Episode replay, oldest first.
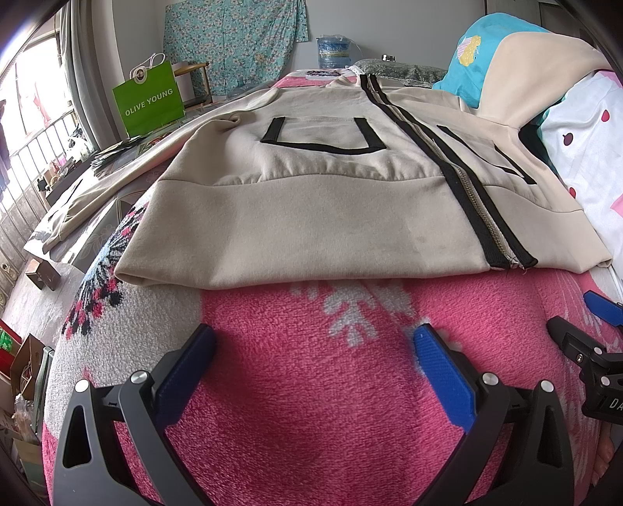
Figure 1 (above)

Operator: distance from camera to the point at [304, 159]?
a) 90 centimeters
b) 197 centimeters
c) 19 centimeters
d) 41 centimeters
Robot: c
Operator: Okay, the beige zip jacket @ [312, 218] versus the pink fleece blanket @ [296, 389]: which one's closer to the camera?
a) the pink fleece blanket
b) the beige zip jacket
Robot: a
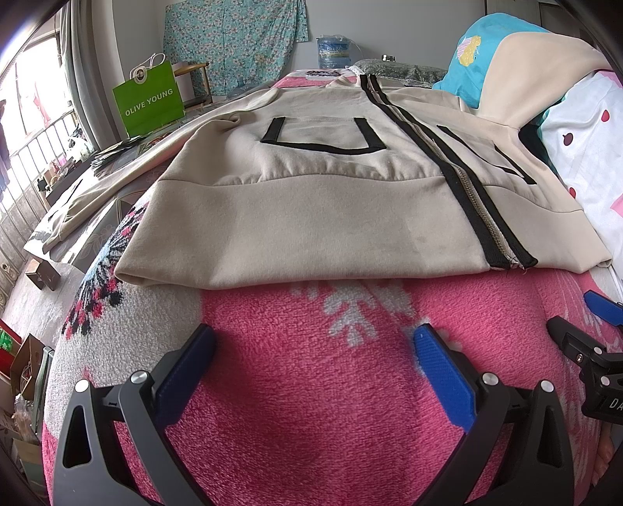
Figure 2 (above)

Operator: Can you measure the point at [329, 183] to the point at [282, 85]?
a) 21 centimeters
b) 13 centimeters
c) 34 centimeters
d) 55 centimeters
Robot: d
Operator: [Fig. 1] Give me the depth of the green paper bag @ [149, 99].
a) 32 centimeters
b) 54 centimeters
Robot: b
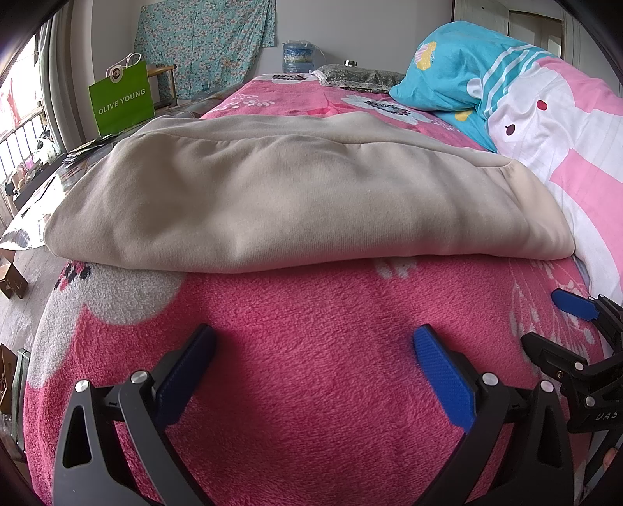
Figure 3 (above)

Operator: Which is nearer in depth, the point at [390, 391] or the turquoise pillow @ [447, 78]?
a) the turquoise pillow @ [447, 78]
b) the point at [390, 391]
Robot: b
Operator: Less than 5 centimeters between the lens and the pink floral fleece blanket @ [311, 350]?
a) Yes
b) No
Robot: b
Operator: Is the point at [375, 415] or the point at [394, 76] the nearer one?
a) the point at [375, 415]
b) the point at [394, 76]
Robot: a
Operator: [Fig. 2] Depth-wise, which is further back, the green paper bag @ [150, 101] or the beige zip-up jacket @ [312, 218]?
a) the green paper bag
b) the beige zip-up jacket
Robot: a
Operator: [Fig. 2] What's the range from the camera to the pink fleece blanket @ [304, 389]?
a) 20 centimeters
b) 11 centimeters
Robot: b
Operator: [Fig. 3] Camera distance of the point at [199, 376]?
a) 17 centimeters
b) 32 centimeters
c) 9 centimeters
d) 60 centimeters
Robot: c
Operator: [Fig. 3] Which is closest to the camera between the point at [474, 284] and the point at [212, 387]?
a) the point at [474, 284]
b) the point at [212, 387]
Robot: b
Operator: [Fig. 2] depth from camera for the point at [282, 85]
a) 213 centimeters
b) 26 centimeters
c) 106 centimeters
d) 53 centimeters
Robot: d
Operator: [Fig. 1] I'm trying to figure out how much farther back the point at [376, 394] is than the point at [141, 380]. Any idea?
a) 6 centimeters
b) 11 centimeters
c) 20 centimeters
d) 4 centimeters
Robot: d
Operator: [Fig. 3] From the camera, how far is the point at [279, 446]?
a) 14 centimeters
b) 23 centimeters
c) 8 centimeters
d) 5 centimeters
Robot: c
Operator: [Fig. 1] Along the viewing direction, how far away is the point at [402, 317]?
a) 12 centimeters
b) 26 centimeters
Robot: a
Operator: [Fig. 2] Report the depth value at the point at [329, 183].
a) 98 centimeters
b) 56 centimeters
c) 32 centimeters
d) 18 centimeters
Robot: d
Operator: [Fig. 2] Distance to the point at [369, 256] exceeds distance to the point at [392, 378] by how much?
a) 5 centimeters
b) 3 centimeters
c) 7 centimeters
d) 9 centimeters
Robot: b
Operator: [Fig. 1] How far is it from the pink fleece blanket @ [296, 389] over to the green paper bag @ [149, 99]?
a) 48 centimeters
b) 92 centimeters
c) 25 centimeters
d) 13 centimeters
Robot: b
